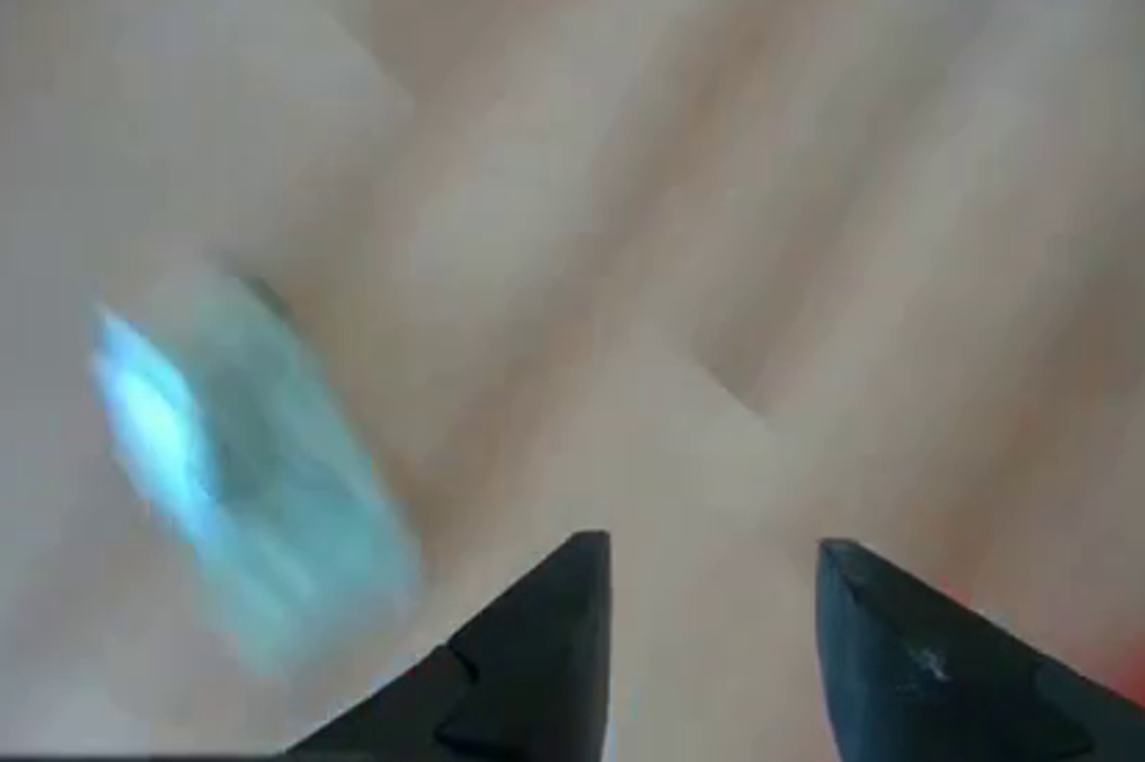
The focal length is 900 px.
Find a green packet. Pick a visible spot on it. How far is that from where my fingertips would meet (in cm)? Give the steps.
Where the fingertips would meet: pixel (727, 586), depth ≈ 11.0 cm
Green packet: pixel (245, 461), depth ≈ 15.9 cm
Forward = object depth - fingertip depth = 15.9 - 11.0 = 4.9 cm
Right of the fingertips ≈ -8.1 cm
Down from the fingertips ≈ -1.4 cm
Distance = √(forward² + right² + down²) = √(4.9² + (-8.1)² + (-1.4)²) = 9.6 cm
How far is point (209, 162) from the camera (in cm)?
15.3
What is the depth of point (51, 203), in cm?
14.4
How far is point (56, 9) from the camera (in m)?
0.142
